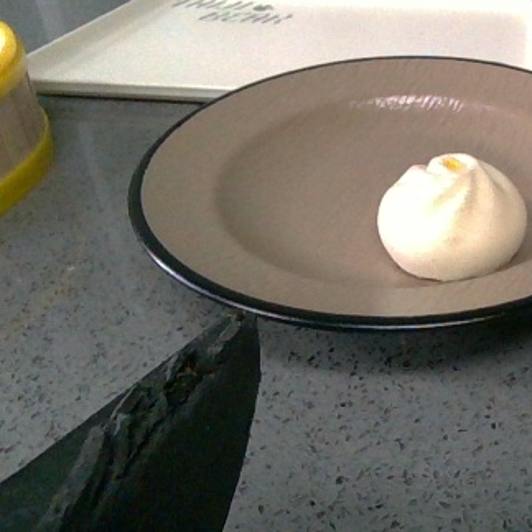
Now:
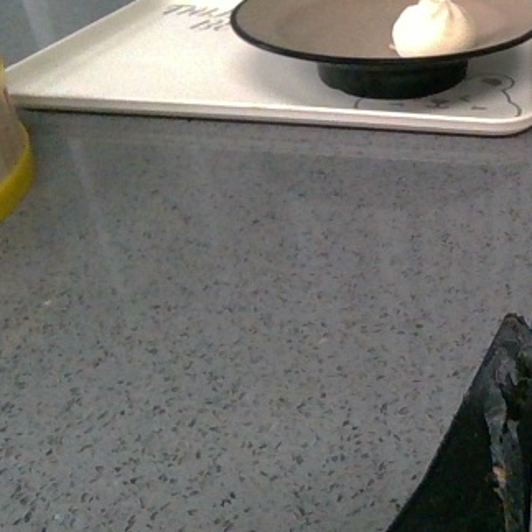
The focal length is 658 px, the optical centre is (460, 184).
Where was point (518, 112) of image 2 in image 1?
hidden
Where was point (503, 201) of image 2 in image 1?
hidden
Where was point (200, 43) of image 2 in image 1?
[210, 33]
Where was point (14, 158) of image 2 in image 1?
[35, 138]
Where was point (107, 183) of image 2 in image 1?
[123, 162]
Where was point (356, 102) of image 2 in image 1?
hidden
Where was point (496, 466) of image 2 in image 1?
on the gripper
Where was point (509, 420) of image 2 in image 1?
on the gripper
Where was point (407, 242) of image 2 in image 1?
hidden
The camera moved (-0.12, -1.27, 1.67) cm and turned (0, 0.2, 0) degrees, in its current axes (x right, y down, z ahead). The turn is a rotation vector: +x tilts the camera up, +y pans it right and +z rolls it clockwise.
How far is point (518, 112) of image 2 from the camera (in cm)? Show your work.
Same point in image 1: hidden, so can't triangulate
Estimated depth ≈ 44.5 cm
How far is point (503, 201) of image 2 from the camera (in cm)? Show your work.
Same point in image 1: hidden, so can't triangulate
Estimated depth ≈ 35.4 cm
